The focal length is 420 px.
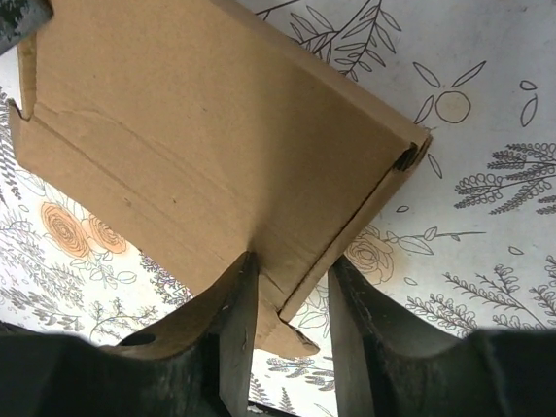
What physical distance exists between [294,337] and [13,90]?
0.181 metres

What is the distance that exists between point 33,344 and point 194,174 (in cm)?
11.5

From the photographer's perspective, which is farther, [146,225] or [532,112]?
[146,225]

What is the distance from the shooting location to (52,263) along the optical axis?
11.39 inches

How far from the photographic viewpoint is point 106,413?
0.038 meters

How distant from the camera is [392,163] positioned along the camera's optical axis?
107mm

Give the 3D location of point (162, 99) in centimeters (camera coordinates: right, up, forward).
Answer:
(-3.7, 3.5, 13.7)

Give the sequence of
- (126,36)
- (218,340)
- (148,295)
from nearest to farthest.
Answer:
1. (218,340)
2. (126,36)
3. (148,295)

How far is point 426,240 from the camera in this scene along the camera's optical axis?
0.454ft

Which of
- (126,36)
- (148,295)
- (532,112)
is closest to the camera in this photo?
(532,112)

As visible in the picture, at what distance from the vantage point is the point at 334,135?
0.113 meters

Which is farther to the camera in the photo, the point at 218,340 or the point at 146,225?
the point at 146,225

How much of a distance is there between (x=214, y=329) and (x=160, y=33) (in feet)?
0.293

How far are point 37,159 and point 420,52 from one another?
0.163 meters

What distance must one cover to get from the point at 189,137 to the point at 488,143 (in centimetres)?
9.1

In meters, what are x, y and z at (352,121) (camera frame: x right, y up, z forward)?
(0.020, 0.023, 0.109)

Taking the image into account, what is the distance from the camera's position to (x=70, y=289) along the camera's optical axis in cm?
29.7

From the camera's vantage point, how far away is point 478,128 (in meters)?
0.113

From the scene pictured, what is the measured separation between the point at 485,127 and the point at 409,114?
2.1 centimetres

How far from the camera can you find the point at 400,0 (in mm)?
107

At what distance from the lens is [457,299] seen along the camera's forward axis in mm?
144

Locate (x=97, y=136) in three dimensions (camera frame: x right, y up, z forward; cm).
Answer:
(-6.8, 2.7, 16.2)
